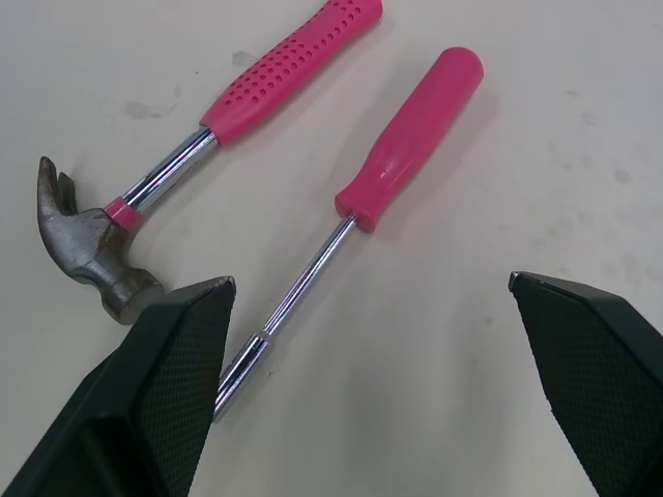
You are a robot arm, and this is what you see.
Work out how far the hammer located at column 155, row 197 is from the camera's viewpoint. The distance from the camera to the hammer located at column 155, row 197 is 15.2 centimeters.
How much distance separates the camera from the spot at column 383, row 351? The camera sees the spot at column 383, row 351 at a depth of 13.1 centimeters.
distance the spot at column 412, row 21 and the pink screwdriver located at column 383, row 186 distance from the spot at column 412, row 21 to the pink screwdriver located at column 383, row 186 is roughly 8.6 centimeters
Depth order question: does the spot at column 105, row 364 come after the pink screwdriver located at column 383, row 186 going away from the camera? No
